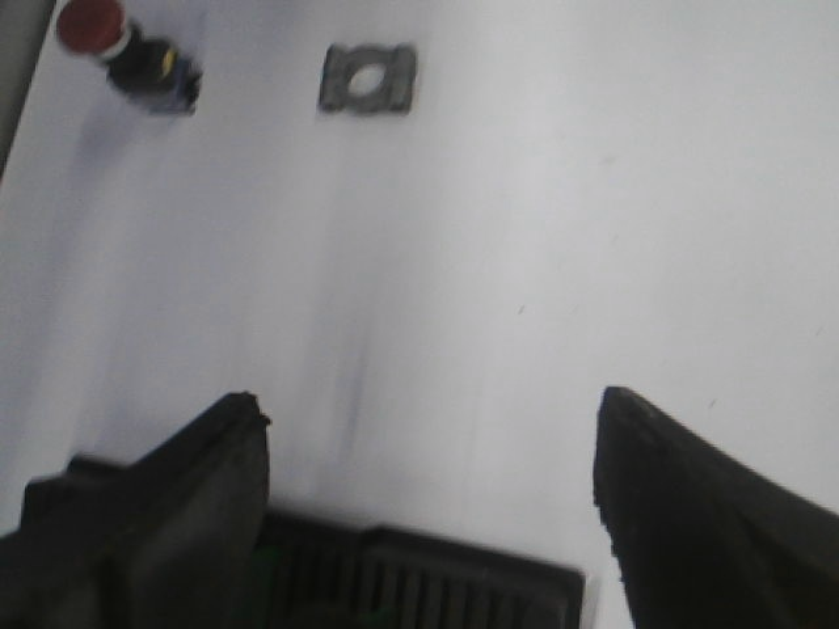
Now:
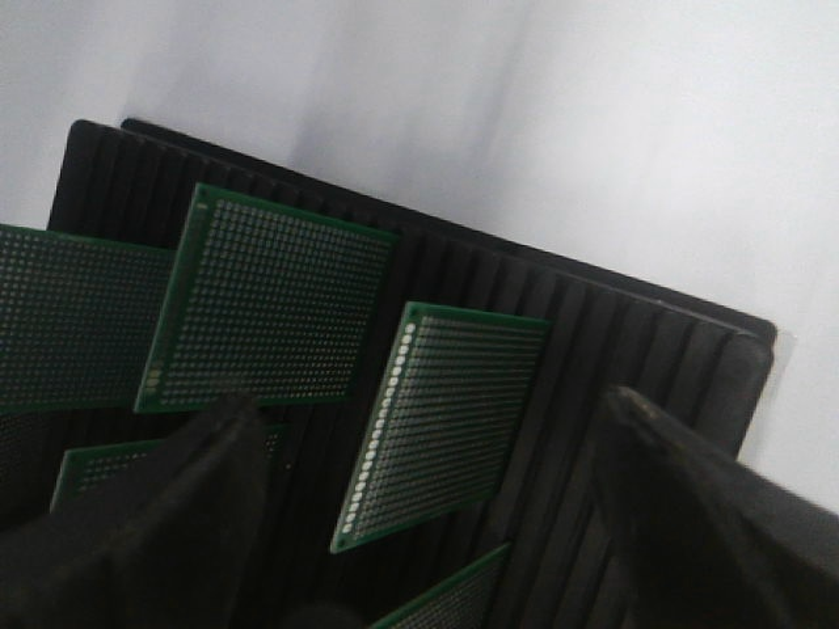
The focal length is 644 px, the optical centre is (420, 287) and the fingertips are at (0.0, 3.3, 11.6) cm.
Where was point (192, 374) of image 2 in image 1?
out of view
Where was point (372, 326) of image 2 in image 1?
out of view
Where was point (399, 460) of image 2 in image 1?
out of view
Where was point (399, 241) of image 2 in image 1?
[279, 556]
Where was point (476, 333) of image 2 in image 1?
out of view
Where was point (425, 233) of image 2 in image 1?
[299, 542]
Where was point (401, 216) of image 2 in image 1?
[281, 529]
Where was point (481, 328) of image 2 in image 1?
out of view
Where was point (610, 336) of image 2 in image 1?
[442, 615]
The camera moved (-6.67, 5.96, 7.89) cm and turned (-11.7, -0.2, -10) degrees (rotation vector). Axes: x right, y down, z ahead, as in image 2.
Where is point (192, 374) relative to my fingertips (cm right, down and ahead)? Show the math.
Match in image 1: out of view, so can't triangulate
Depth ~ 16.8 cm
Right of the camera = (x - centre x) * depth / focal length = (192 - 420) * 16.8 / 644 = -5.9 cm
Down from the camera = (y - centre y) * depth / focal length = (374 - 287) * 16.8 / 644 = 2.3 cm
From the fingertips = (right, down, depth) - fingertips = (-5.9, 2.3, 16.8) - (0.0, 3.3, 11.6) = (-5.9, -1.0, 5.2) cm
Between the fingers? no
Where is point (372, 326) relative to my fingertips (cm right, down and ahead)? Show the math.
Match in image 1: out of view, so can't triangulate
Depth ~ 22.0 cm
Right of the camera = (x - centre x) * depth / focal length = (372 - 420) * 22.0 / 644 = -1.6 cm
Down from the camera = (y - centre y) * depth / focal length = (326 - 287) * 22.0 / 644 = 1.3 cm
From the fingertips = (right, down, depth) - fingertips = (-1.6, 1.3, 22.0) - (0.0, 3.3, 11.6) = (-1.6, -2.0, 10.4) cm
Between the fingers? no
